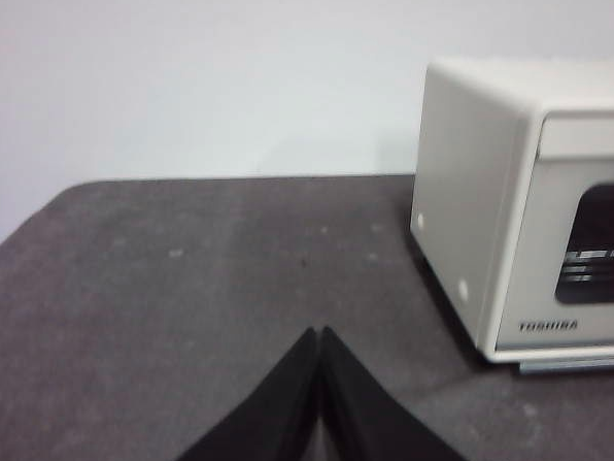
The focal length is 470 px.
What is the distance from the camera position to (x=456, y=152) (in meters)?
0.36

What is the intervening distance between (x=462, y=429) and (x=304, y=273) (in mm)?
227

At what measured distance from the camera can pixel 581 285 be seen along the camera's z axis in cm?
30.3

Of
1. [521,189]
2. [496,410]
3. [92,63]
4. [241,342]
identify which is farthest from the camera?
[92,63]

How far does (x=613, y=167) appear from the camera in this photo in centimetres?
26.3

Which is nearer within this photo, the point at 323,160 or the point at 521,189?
the point at 521,189

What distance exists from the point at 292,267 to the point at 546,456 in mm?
288

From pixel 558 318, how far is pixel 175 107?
591 mm

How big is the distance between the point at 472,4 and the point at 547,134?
503 millimetres

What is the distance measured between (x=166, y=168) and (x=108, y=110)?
0.12 metres

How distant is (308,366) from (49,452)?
0.28 m

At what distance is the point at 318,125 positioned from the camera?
730 mm

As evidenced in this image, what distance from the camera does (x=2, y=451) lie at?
30.1 cm

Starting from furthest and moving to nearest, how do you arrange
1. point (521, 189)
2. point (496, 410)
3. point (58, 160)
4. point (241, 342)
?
point (58, 160) → point (241, 342) → point (496, 410) → point (521, 189)

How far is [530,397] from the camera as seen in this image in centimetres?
33.4

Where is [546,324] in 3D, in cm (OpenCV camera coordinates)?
(16.4, 6.4, 31.8)

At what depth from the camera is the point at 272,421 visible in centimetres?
7.9

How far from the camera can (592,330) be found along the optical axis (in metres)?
0.32

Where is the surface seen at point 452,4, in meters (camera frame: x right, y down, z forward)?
(0.207, -0.321, 0.660)

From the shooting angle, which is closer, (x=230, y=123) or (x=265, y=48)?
(x=265, y=48)

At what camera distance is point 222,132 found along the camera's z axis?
2.388ft

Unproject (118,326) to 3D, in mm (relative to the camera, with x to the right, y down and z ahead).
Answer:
(-163, 83, 415)
